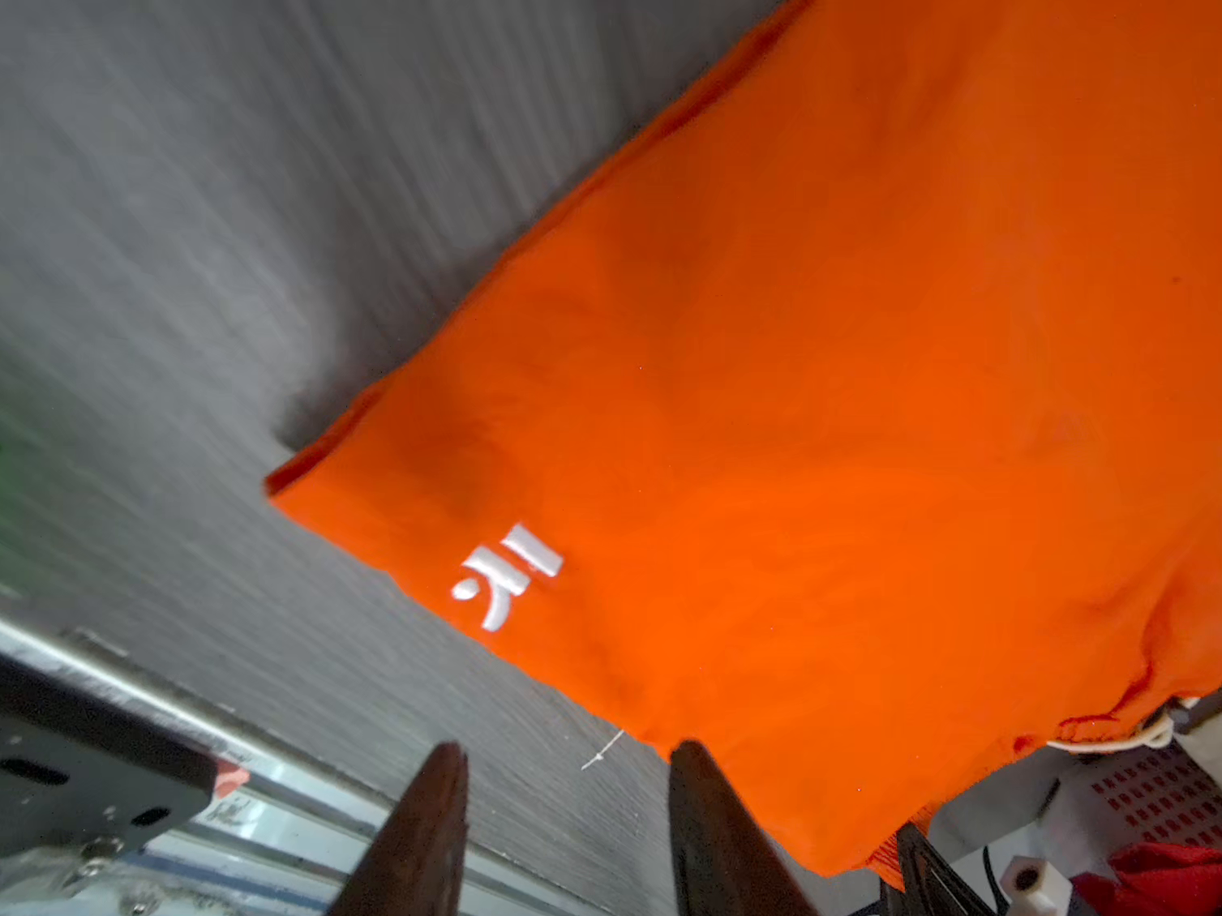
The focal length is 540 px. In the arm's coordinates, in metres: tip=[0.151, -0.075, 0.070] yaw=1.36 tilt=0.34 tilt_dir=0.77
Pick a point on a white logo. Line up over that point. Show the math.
White logo: pixel (506, 578)
Where the gripper would land: (494, 556)
Gap right in the image ≈ 0.003 m
Gap up in the image ≈ -0.009 m
Image right, in the arm's axes = (cos(yaw), sin(yaw)) = (cos(1.36), sin(1.36)) = (0.209, 0.978)
Image up, in the arm's axes = (-sin(yaw), cos(yaw)) = (-0.978, 0.209)
Move = gap right * image right + gap up * image up = 0.003 * (0.209, 0.978) + (-0.009) * (-0.978, 0.209) = (0.009, 0.001) m
Goal = tip + move = (0.151, -0.075) + (0.009, 0.001) = (0.160, -0.074) m
Distance to move = sqrt(0.009^2 + 0.001^2) = 0.009 m
Already lined up (within 0.02 m)? 0.009 < 0.02, so yes
